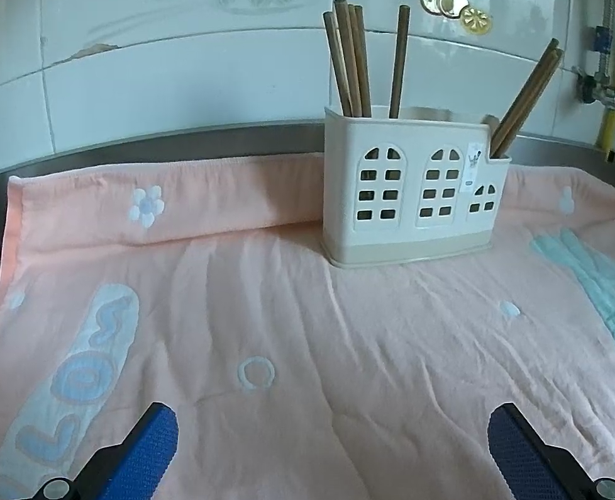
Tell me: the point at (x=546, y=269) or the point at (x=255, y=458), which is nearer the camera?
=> The point at (x=255, y=458)
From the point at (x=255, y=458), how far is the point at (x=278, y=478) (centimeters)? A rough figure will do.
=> 2 cm
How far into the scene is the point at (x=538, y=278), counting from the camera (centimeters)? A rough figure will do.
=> 36 cm
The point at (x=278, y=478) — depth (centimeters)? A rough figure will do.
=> 19 cm
